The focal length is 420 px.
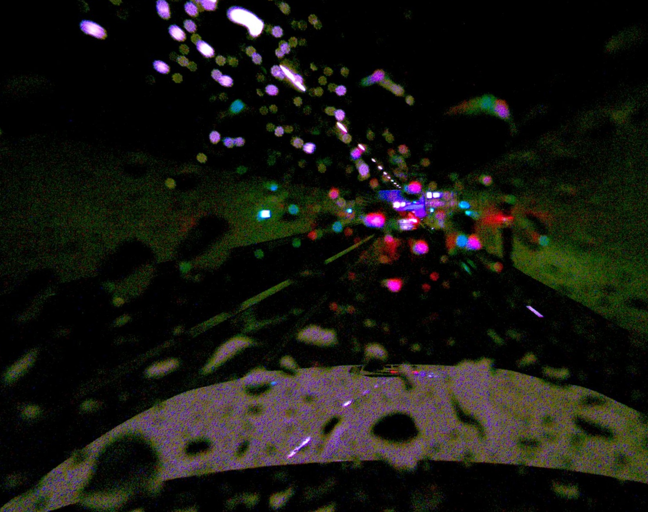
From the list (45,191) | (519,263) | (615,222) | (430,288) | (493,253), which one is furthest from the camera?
(493,253)

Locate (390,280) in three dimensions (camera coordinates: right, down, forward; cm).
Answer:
(149, 50, 897)

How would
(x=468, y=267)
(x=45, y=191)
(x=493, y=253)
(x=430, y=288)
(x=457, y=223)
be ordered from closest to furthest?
1. (x=430, y=288)
2. (x=45, y=191)
3. (x=468, y=267)
4. (x=493, y=253)
5. (x=457, y=223)

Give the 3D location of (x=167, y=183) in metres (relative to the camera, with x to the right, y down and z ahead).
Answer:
(-4.52, -2.18, 12.90)

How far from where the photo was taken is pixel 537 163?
7772 millimetres

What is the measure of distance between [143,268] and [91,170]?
8.88ft

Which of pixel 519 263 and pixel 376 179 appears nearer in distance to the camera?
pixel 519 263

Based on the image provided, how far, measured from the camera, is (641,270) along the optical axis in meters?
4.30

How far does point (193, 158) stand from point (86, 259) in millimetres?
5214

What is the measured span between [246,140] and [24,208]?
10537 millimetres

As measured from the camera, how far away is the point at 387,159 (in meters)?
29.0

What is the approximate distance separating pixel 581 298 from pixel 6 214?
10.0 meters

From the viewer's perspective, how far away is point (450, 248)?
641 inches

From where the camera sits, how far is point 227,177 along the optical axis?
16573 millimetres

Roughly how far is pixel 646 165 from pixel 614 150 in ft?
2.48

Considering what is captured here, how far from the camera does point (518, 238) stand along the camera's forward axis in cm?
944

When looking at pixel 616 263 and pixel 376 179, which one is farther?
pixel 376 179

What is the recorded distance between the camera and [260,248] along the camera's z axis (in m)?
16.7

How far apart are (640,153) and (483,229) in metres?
10.6

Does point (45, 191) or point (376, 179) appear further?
point (376, 179)

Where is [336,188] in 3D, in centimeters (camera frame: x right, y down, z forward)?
(127, -597, 3705)

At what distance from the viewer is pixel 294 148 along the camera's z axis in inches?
909

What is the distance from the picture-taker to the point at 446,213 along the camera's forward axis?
91.8 feet
